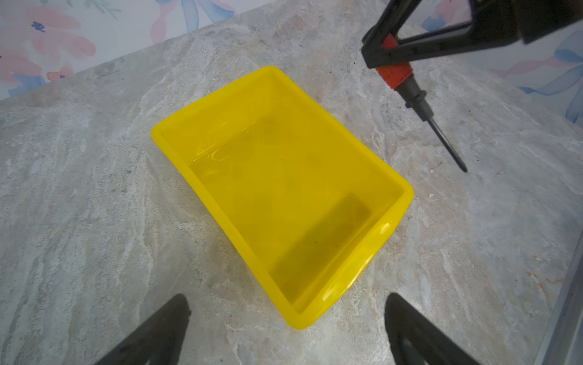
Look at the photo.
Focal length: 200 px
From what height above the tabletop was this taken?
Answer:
about 25.9 cm
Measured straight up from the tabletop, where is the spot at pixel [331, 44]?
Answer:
about 0.0 cm
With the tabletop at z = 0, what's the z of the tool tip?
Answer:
about 15.3 cm
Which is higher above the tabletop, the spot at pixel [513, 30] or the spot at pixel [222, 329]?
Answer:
the spot at pixel [513, 30]
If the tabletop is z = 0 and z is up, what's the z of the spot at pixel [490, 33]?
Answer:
about 21.0 cm
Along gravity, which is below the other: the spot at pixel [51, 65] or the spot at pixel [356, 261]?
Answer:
the spot at pixel [51, 65]
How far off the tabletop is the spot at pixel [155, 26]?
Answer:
about 1.7 cm
